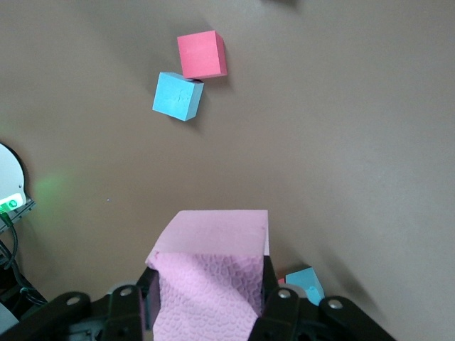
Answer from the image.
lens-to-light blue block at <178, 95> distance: 43.6 cm
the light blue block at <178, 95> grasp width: 7.3 cm
